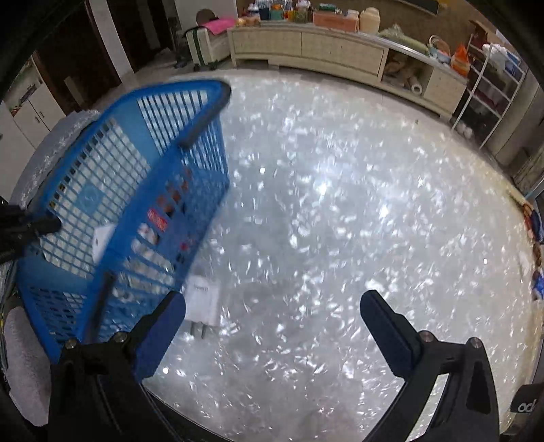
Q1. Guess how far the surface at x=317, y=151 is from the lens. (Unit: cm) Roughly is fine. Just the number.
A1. 27

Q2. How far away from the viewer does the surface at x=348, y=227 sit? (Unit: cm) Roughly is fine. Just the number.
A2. 22

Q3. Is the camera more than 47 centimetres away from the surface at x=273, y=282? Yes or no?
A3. No.

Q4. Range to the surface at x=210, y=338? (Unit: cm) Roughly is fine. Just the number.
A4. 18

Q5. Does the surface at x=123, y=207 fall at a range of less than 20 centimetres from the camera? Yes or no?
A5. No.

